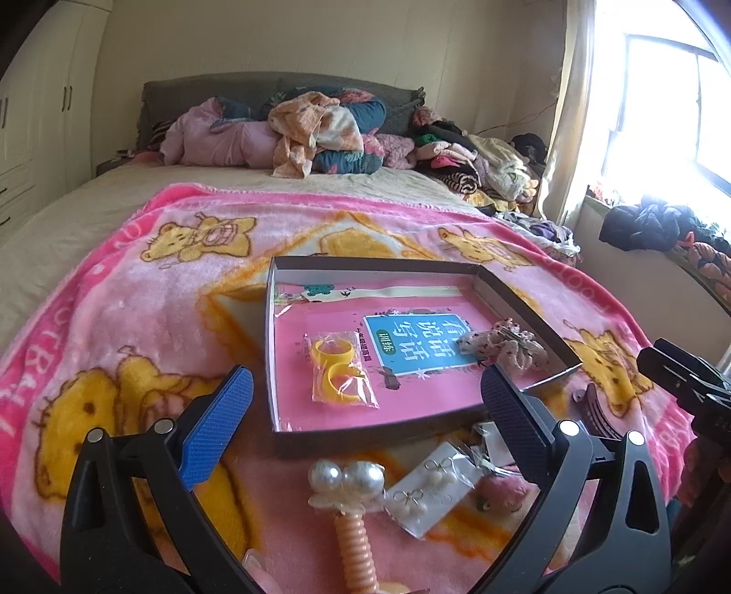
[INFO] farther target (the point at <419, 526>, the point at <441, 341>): The point at <441, 341>
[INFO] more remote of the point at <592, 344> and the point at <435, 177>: The point at <435, 177>
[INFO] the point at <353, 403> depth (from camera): 0.20 meters
